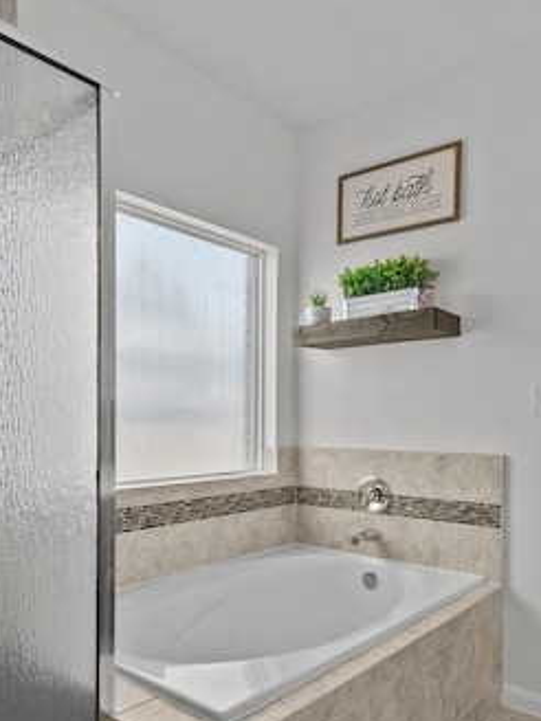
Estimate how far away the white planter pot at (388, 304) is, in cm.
246.1
